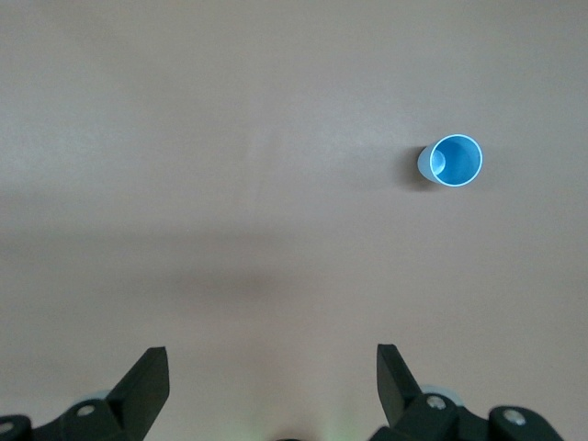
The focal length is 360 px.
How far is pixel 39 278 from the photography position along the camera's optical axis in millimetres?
686

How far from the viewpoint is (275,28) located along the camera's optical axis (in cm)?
62.2

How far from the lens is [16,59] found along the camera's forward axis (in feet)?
2.098

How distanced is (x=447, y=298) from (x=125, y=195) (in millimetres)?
638

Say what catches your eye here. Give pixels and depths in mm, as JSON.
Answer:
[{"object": "cup", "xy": [452, 160], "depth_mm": 617}]

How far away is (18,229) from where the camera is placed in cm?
67.5

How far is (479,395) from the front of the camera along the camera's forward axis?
0.692 m

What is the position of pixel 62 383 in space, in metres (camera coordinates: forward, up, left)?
(0.711, -0.327, 0.473)

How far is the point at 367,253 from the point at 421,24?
0.414 m

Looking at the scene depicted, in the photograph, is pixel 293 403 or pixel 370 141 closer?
pixel 370 141

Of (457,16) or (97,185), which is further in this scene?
(97,185)

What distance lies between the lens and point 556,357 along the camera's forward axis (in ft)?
2.228

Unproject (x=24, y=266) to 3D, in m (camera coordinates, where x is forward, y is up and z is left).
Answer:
(0.684, -0.087, 0.529)

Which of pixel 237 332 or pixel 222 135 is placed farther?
pixel 237 332

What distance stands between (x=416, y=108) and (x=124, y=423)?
64.4cm

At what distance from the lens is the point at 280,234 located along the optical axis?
26.20 inches

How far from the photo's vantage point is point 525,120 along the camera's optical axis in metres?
0.630

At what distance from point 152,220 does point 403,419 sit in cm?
64.5
